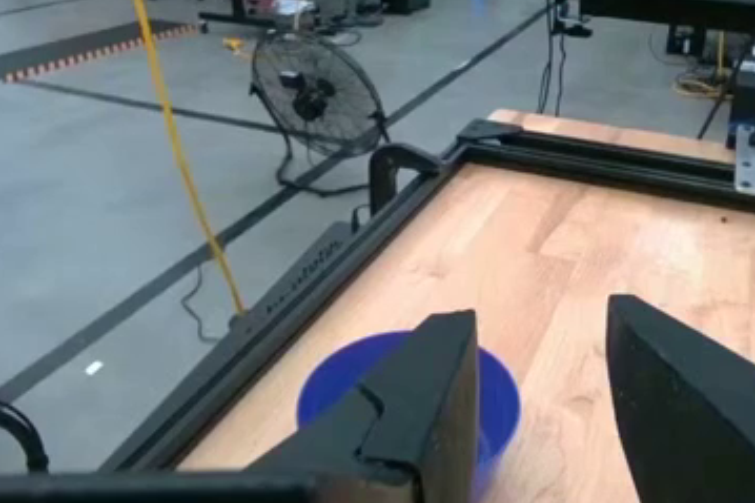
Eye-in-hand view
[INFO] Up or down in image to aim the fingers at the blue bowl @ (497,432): down
